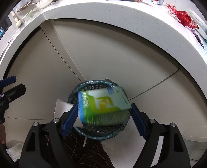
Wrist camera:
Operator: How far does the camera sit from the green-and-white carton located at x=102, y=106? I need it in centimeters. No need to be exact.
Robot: approximately 10 cm
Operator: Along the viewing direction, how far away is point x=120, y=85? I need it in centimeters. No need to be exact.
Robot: approximately 35 cm
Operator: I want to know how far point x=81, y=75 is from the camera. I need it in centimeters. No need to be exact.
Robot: approximately 67 cm
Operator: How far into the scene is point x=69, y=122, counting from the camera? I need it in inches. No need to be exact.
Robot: approximately 3 in
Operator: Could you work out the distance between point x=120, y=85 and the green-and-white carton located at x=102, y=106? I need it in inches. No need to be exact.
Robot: approximately 10 in
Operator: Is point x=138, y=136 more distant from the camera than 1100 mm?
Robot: nope
